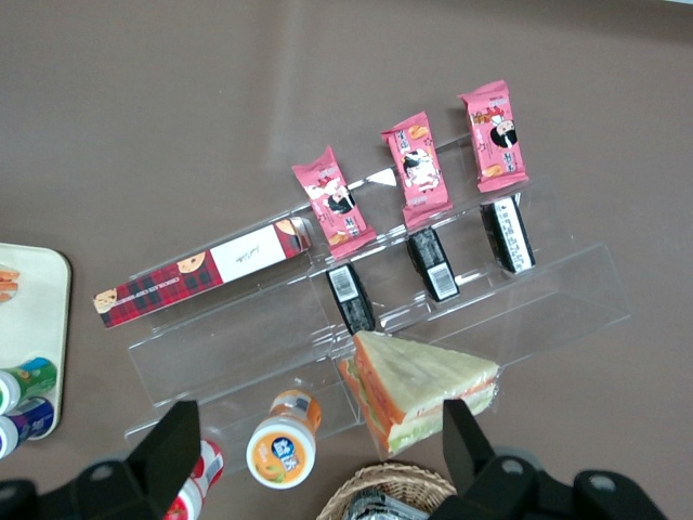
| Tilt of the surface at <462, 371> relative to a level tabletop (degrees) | 71 |
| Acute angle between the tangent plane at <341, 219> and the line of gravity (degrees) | 87 |
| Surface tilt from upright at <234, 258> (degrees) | 88 |
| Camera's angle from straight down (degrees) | 4 |
